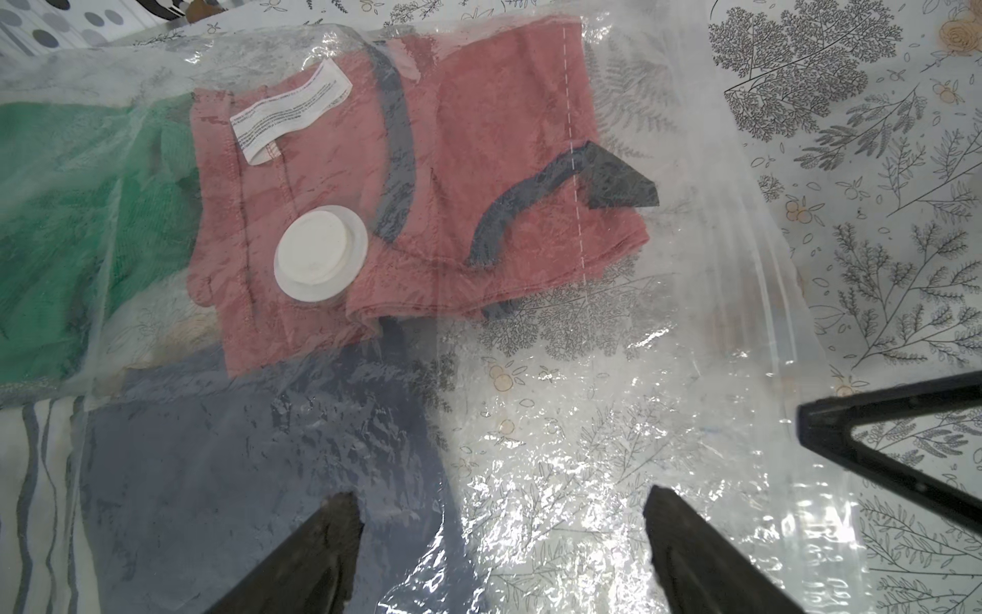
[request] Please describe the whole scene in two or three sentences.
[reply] A transparent plastic bag with a round white valve lies over several pieces of fabric, including a red one with dark trim and a white label, a green one and a navy one. The surface beneath has a pale print of leaves, branches and small orange flowers or fruit. Dark gripper parts extend into view from the bottom and right edges.
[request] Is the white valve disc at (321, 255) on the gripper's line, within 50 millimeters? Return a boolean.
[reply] False
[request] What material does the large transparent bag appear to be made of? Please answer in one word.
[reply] Plastic
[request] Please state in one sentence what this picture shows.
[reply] The picture shows folded fabric items in red, green and navy with a clear plastic bag over them, on a surface with a botanical print, with dark gripper parts visible at the edges.
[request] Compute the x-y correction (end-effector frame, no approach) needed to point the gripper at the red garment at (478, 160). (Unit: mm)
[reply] Left by 11 millimeters and up by 69 millimeters.
